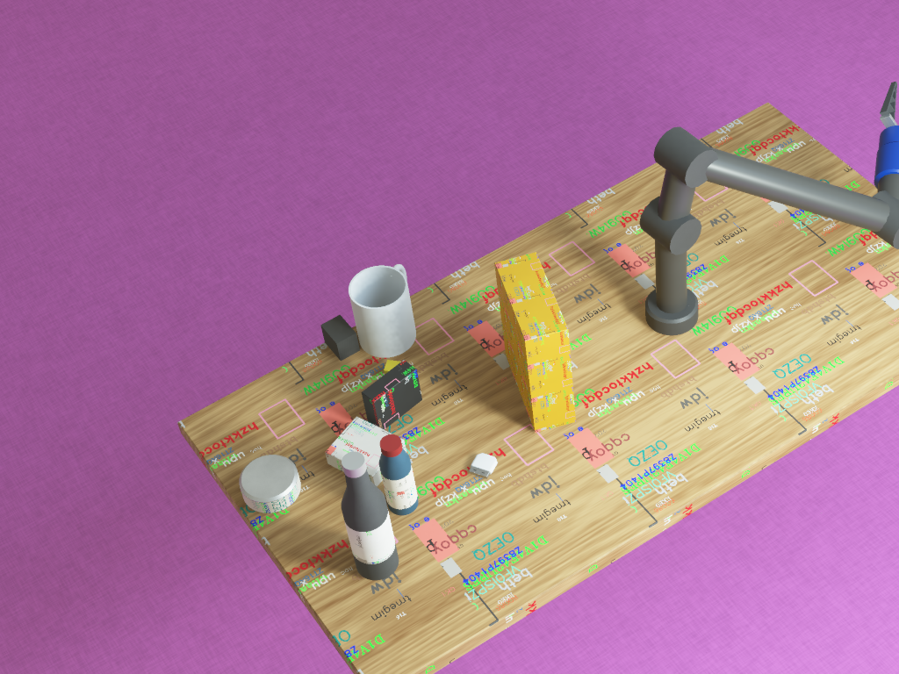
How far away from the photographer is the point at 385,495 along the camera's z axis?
2.460 m

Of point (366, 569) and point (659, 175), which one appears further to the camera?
point (659, 175)

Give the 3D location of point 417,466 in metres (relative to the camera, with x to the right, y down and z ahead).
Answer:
(-0.046, 0.187, 2.527)

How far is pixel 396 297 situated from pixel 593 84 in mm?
1736

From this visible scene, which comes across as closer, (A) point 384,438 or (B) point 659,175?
(A) point 384,438

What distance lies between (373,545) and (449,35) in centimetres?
236.8

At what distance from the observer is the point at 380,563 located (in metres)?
2.376

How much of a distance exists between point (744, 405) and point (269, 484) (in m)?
0.694

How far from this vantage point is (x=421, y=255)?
155.54 inches

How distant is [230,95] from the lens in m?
4.397

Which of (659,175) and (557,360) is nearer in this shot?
(557,360)

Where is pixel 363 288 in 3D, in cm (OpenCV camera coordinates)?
(-13.0, -7.4, 266.7)

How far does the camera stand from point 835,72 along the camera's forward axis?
4.215m

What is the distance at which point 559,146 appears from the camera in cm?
414.2

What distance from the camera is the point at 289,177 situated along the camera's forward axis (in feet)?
13.682

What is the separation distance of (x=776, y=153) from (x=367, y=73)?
1.728 meters

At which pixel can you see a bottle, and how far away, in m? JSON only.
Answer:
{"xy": [397, 476], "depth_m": 2.403}

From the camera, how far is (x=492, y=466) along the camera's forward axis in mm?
2502
